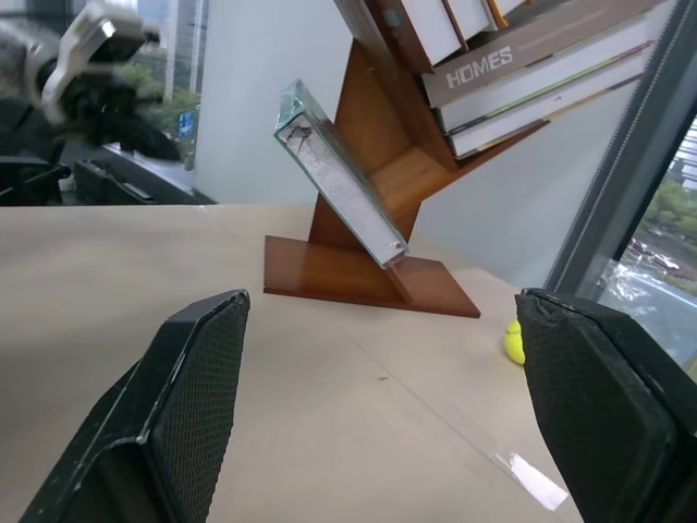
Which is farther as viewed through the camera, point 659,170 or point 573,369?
point 659,170

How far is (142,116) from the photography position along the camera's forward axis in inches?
16.11

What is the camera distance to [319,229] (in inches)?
23.97

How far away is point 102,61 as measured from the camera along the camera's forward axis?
14.89 inches

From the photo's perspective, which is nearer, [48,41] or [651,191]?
[48,41]

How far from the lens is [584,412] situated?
2.85 inches

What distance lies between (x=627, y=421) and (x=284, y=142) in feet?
1.105

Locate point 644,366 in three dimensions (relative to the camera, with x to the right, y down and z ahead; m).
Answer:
(0.046, 0.016, 0.065)

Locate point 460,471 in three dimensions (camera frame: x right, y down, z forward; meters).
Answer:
(0.083, 0.147, 0.300)

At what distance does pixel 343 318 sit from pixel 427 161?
219 mm

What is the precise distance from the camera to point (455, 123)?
1.424 feet

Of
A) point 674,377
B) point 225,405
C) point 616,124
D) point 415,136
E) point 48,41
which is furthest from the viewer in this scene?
point 616,124

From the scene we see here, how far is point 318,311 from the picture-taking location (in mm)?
463

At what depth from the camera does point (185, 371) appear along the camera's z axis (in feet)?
0.223

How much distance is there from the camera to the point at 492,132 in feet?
1.445

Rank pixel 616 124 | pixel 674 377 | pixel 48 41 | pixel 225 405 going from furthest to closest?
1. pixel 616 124
2. pixel 48 41
3. pixel 225 405
4. pixel 674 377

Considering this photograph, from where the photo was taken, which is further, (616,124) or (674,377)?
(616,124)

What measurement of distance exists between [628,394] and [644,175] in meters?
0.833

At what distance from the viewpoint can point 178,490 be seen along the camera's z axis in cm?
6.3

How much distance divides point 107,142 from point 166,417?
0.421 m

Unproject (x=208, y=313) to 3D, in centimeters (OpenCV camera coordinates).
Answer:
(-2.4, 0.9, 7.8)

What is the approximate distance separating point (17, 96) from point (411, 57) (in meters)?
0.354
